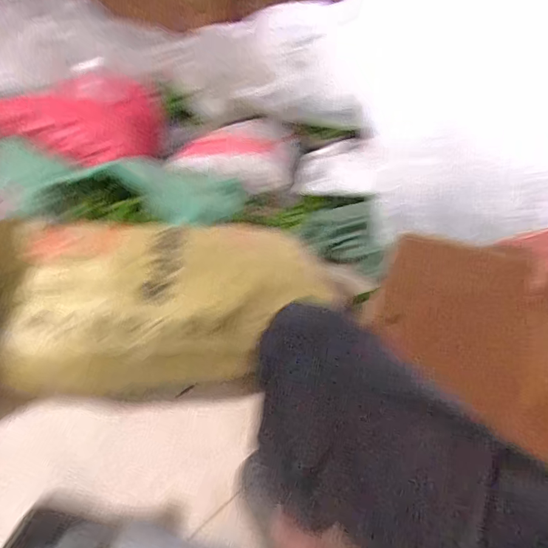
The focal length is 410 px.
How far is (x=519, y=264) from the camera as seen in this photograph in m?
0.626

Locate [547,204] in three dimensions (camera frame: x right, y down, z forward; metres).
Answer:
(0.666, -0.169, 0.998)

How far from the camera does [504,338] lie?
2.287 feet

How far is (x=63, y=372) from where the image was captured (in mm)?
829

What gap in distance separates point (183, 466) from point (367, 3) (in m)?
1.273

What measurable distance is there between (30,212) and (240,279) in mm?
596

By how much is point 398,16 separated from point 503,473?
127.2cm

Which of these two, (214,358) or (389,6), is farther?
(389,6)

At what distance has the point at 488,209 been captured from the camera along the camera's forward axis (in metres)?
1.041

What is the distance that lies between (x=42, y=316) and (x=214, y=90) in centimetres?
108.0

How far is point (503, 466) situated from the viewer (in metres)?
0.350

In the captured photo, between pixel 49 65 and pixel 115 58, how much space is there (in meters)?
0.307

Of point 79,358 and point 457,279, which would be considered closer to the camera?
point 457,279

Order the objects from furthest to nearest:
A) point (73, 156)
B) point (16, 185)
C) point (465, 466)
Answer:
point (73, 156) > point (16, 185) > point (465, 466)

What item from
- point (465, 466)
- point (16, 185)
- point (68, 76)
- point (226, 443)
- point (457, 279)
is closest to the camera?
point (465, 466)

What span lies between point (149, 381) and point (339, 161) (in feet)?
3.235

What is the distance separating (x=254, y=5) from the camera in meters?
1.972

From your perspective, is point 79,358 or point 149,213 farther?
point 149,213

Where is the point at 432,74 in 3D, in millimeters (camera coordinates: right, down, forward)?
(574, -724, 1488)

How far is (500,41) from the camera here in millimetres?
1360

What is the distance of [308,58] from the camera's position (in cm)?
137.8

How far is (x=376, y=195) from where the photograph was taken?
1.240 metres

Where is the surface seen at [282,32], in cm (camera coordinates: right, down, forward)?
(2.6, -77.5, 131.5)
